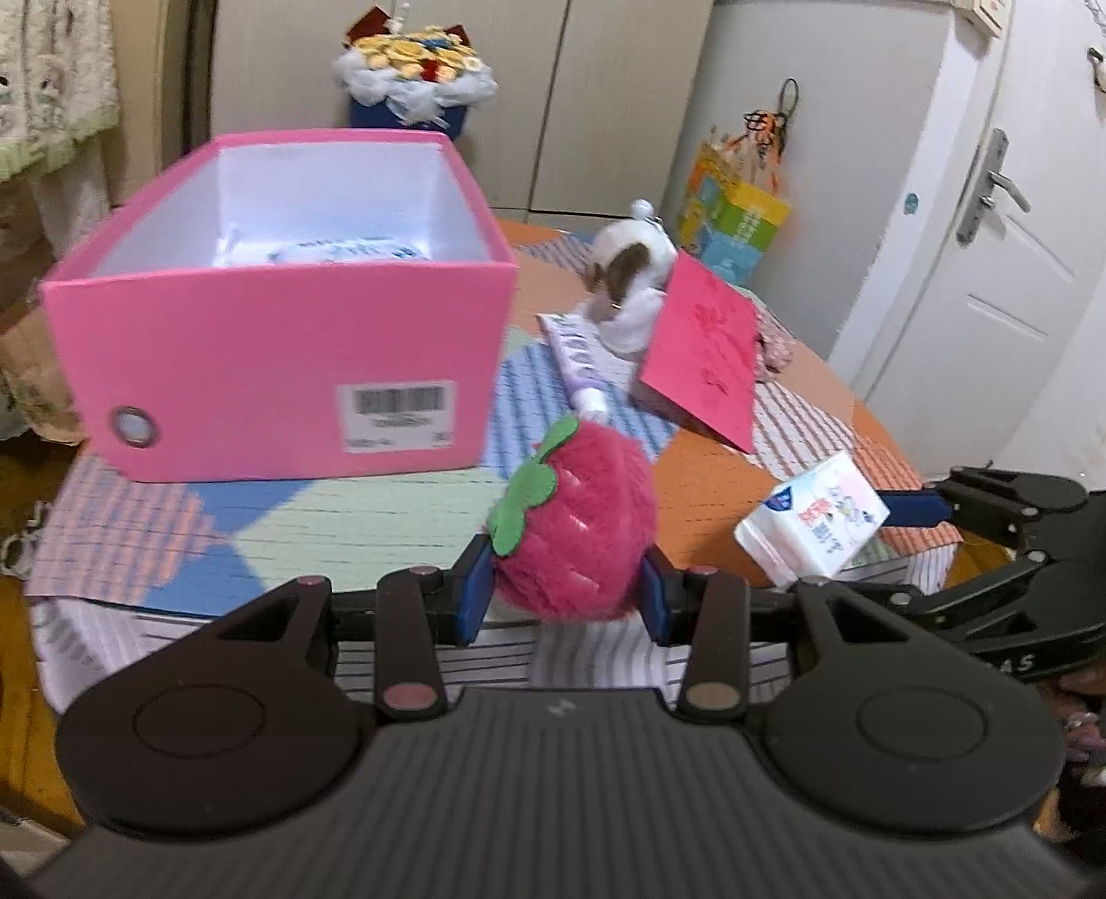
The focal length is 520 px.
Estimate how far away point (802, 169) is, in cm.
76.0
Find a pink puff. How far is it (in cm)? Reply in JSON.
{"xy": [574, 563], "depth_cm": 13.2}
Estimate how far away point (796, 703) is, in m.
0.054
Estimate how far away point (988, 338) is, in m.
0.792
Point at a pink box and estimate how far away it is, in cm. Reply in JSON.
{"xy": [213, 357], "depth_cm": 16.5}
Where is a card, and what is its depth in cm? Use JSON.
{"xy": [700, 360], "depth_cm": 33.5}
